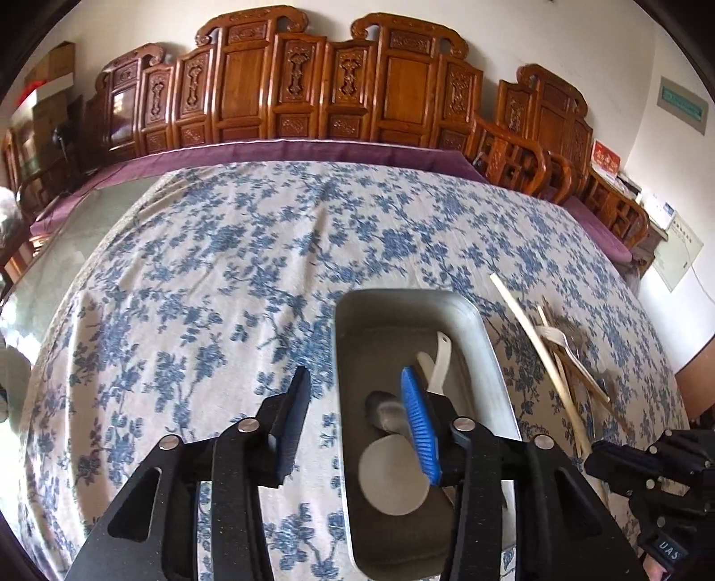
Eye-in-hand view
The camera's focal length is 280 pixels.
Could you estimate how far the metal spoon at 387,414 is from the camera? Reply in plain English.
I'd say 20.4 centimetres.

Camera-to-grey metal tray at 483,340 range? Reply in plain English.
20.4 centimetres, roughly.

Pixel 506,399 — depth? Reply in plain English.
Depth: 16.7 centimetres.

Can you tell how far pixel 313,328 is from the camera? Reply in plain English.
About 25.2 centimetres from the camera.

What distance is pixel 379,107 from the camera at? Reply in plain English.
Pixel 379,107 sits about 93.1 centimetres away.

What is the Euclidean distance between the metal spoon at 387,414 and the grey metal tray at 483,340? Reply in plain English.
Straight line: 9.7 centimetres.

